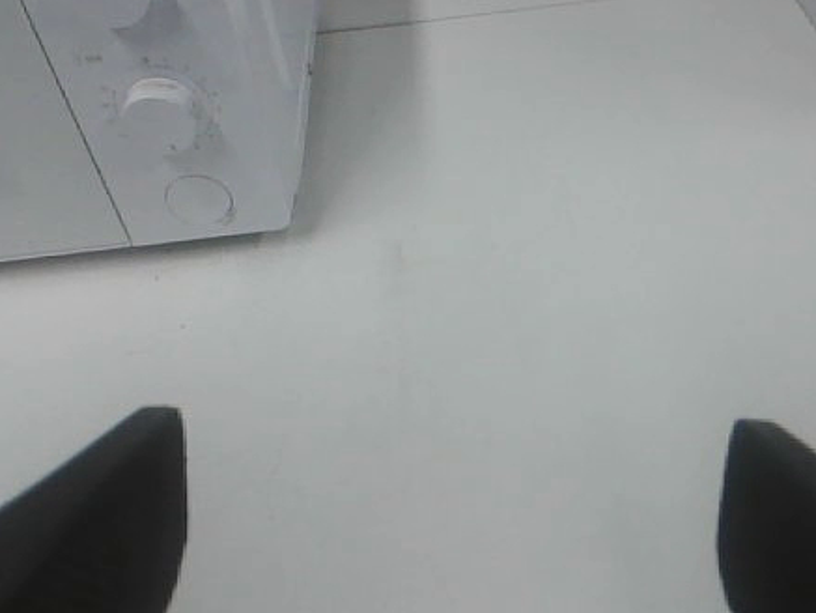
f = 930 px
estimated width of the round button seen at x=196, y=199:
1.4 inches
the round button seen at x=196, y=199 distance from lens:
20.1 inches
